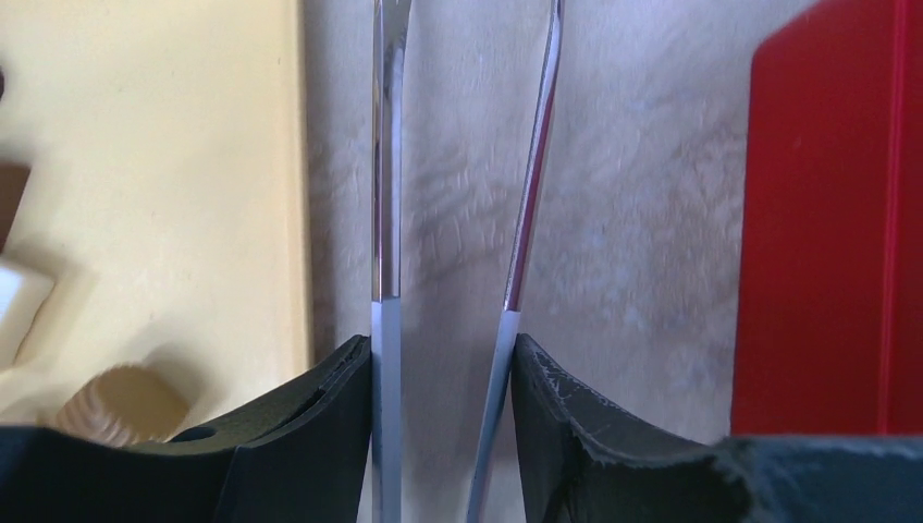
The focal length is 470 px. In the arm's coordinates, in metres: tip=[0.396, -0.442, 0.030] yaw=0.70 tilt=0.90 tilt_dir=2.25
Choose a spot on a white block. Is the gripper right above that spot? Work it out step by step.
White block: at (27, 286)
Where the gripper would land: (444, 342)
Error right in the picture: about -0.125 m
Error up in the picture: about 0.018 m
Picture right, in the arm's axes = (cos(yaw), sin(yaw)) = (cos(0.70), sin(0.70)) = (0.765, 0.644)
Picture up, in the arm's axes = (-sin(yaw), cos(yaw)) = (-0.644, 0.765)
Move = error right * picture right + error up * picture up = -0.125 * (0.765, 0.644) + 0.018 * (-0.644, 0.765) = (-0.107, -0.067) m
New position = tip + move = (0.396, -0.442) + (-0.107, -0.067) = (0.289, -0.509) m
Length of the move = sqrt((-0.107)^2 + (-0.067)^2) = 0.126 m
Lined up (within 0.02 m)? 0.126 >= 0.02, so no
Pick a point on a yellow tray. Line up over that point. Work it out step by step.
Yellow tray: at (151, 106)
Where the gripper would land: (444, 342)
Error right in the picture: about -0.097 m
Error up in the picture: about 0.078 m
Picture right, in the arm's axes = (cos(yaw), sin(yaw)) = (cos(0.70), sin(0.70)) = (0.765, 0.644)
Picture up, in the arm's axes = (-sin(yaw), cos(yaw)) = (-0.644, 0.765)
Move = error right * picture right + error up * picture up = -0.097 * (0.765, 0.644) + 0.078 * (-0.644, 0.765) = (-0.124, -0.003) m
New position = tip + move = (0.396, -0.442) + (-0.124, -0.003) = (0.272, -0.445) m
Length of the move = sqrt((-0.124)^2 + (-0.003)^2) = 0.124 m
Lined up already (within 0.02 m)? 0.124 >= 0.02, so no
